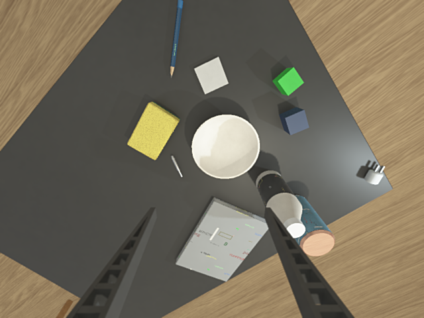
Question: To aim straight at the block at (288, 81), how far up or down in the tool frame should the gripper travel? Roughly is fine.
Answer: Up by 0.07 m

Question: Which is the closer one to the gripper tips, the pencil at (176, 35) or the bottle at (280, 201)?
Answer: The bottle

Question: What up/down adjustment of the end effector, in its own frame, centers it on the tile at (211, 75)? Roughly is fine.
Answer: Up by 0.08 m

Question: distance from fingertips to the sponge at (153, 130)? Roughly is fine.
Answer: 0.30 m

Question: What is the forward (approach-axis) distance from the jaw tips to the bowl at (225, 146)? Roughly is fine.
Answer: 0.30 m

